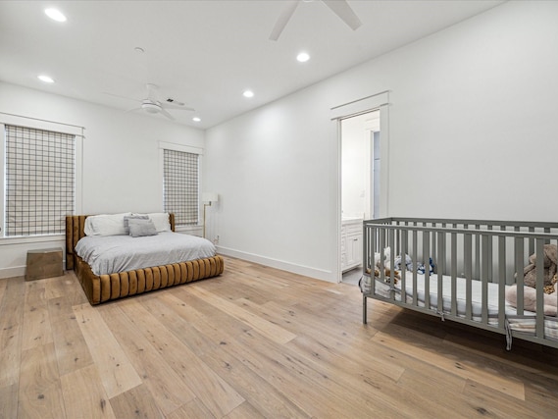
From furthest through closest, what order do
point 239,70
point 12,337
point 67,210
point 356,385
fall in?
point 67,210 > point 239,70 > point 12,337 > point 356,385

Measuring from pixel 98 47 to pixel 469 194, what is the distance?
437cm

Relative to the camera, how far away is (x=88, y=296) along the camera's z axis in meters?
2.96

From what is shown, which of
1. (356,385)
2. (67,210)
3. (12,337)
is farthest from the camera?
(67,210)

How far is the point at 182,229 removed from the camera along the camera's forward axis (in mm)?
5851

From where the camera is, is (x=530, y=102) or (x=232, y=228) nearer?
(x=530, y=102)

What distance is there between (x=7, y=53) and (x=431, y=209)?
17.5 ft

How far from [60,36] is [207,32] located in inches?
63.6

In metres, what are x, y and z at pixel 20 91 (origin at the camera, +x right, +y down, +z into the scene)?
(-4.03, -1.83, 3.97)

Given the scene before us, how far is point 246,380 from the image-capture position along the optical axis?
1.64 meters

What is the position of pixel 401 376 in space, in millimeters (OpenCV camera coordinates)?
(808, 1096, 1660)

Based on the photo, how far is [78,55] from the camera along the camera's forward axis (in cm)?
312

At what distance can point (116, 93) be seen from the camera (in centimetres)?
419

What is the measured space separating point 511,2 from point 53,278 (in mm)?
6444

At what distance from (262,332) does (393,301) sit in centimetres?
120

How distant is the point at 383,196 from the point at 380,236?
966 millimetres

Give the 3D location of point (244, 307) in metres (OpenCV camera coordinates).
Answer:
(-0.37, 1.08, 2.78)

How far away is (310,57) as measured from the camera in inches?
124

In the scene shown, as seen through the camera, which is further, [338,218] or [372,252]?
[338,218]

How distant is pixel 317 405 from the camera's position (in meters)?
1.43

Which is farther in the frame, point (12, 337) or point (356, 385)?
point (12, 337)

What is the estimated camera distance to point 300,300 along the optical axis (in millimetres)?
2959

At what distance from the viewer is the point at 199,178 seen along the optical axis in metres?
6.13
